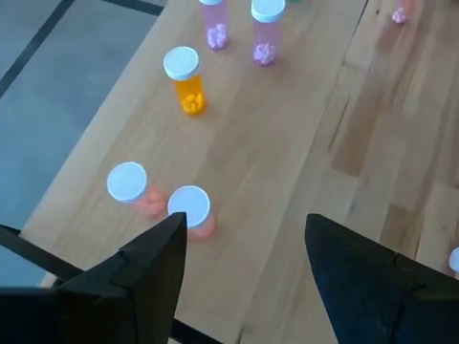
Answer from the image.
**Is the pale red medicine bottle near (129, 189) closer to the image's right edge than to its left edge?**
no

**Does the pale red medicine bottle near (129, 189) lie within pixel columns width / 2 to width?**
no

